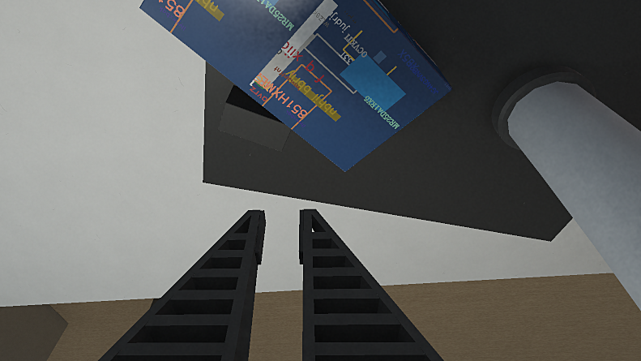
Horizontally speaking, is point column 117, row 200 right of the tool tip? Nope
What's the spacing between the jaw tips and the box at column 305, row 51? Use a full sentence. The separation between the fingertips and the box at column 305, row 51 measures 19.6cm.
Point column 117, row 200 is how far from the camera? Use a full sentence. Measured from the camera, point column 117, row 200 is 49.2cm away.
